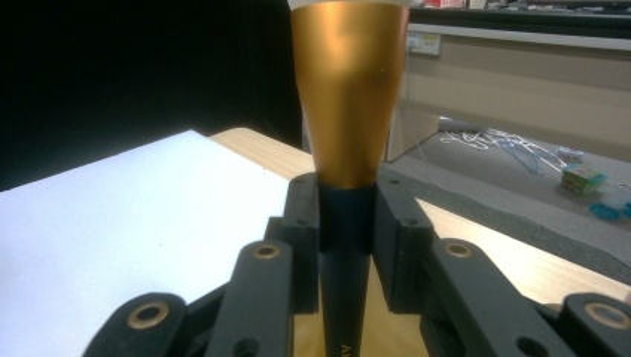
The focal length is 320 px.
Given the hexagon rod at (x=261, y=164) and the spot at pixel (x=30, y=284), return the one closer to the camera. This photo doesn't show any hexagon rod.
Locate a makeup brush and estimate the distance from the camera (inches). (x=347, y=112), 3.1 inches
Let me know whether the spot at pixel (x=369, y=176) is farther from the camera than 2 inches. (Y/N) Y.
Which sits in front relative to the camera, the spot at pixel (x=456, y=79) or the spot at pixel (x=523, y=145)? The spot at pixel (x=456, y=79).
